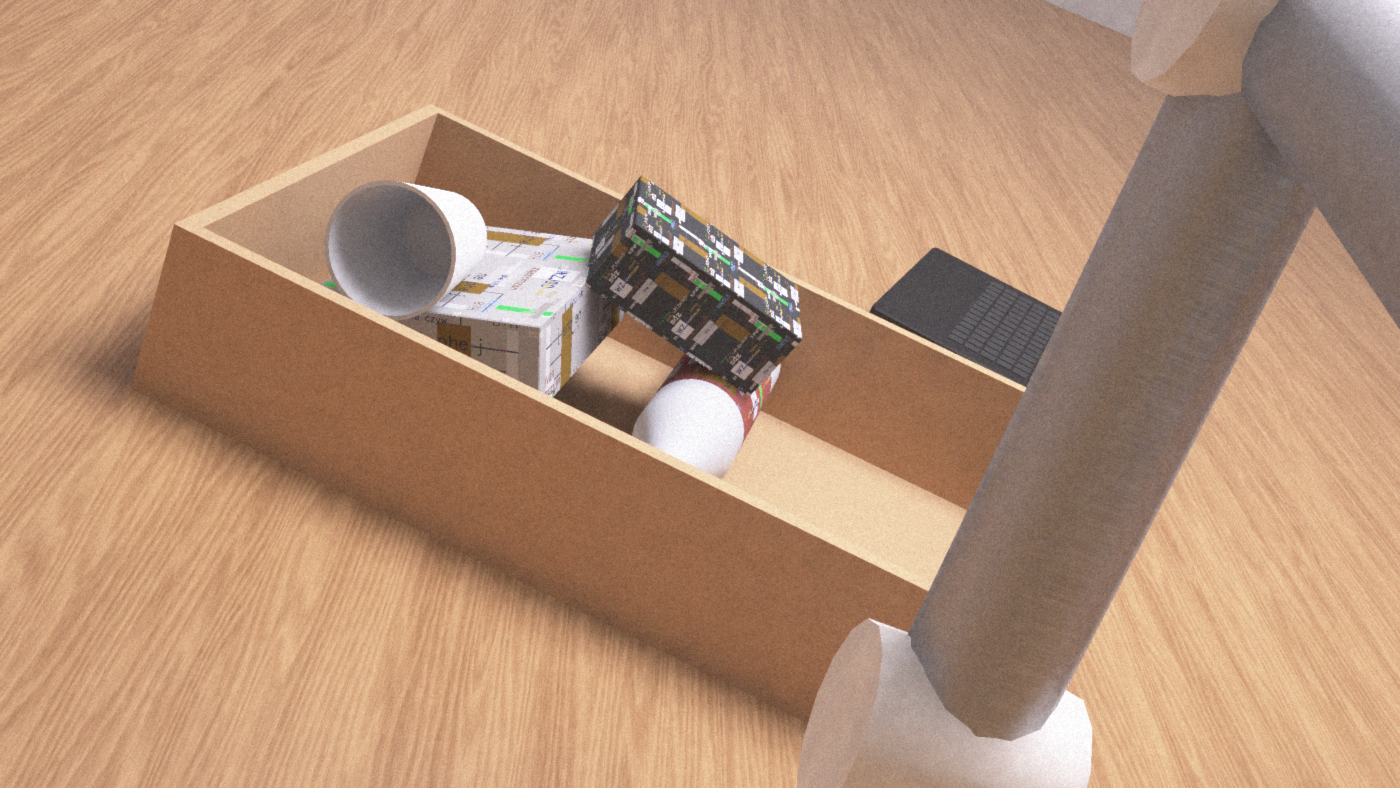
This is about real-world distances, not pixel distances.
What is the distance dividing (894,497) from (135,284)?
0.610 metres

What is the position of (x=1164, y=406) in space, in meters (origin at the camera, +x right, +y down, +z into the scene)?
(0.187, 0.005, 0.619)

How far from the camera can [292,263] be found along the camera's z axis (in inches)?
44.04

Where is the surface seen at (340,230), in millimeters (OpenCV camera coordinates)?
(-236, -107, 1009)

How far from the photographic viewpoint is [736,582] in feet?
3.048

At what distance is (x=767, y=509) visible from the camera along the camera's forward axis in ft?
2.989

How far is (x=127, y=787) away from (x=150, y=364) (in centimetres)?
34.3

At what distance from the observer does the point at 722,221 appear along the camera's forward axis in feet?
5.581

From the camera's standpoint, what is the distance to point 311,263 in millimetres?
1157

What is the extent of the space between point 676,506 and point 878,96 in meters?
1.743

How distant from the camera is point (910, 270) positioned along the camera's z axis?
69.70 inches

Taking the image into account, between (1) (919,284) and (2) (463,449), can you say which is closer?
(2) (463,449)

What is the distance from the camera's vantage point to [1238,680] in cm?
123.0

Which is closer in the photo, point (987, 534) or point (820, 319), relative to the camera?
point (987, 534)

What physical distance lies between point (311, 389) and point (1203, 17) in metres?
0.586

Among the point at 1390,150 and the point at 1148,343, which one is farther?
the point at 1148,343

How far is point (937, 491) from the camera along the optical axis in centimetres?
129.9

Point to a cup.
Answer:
[402, 246]
